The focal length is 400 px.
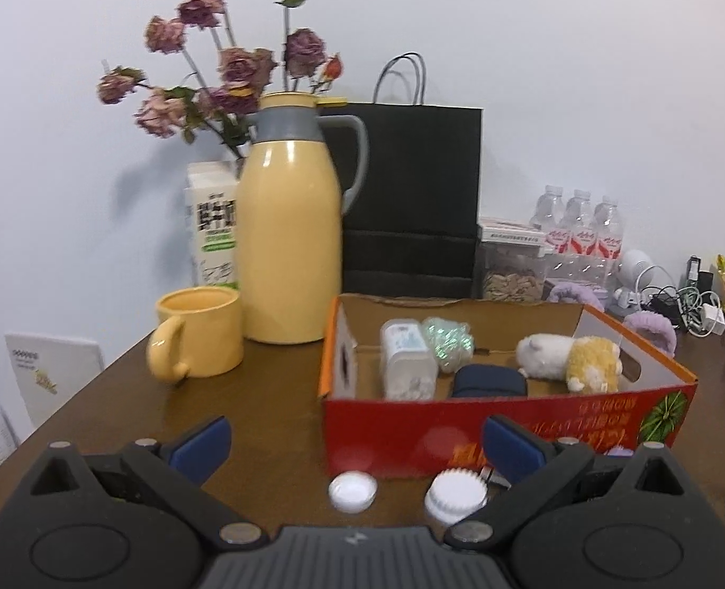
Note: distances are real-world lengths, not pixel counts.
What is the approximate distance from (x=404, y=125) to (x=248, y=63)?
0.247 meters

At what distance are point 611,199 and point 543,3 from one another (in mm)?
412

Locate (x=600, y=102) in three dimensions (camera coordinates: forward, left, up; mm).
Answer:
(606, -464, 385)

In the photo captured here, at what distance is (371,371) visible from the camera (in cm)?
42.1

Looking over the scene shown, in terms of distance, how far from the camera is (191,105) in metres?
0.537

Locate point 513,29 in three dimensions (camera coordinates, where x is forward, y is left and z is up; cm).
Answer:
(58.0, -28.2, 50.1)

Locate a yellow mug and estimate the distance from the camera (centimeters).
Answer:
(199, 335), 38.1 centimeters

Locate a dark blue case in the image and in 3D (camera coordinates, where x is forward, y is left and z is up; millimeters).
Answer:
(490, 382), at (345, -119, -80)

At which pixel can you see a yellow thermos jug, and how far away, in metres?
(288, 242), 0.458 metres

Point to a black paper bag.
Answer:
(413,200)

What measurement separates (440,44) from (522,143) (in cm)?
23.4

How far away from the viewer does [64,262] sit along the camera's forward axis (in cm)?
75.1

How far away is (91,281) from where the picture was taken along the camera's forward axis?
0.761 metres

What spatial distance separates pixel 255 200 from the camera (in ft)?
1.461

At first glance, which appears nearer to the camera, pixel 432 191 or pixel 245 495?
pixel 245 495

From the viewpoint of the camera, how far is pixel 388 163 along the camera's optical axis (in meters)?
0.576

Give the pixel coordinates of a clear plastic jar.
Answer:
(407, 367)

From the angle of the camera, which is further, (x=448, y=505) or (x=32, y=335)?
(x=32, y=335)

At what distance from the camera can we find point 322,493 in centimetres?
24.6

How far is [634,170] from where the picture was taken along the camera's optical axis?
637 millimetres

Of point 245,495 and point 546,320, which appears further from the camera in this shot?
point 546,320

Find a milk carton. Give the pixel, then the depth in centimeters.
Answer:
[210,226], 54.0 centimeters

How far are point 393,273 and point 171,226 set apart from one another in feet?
1.494
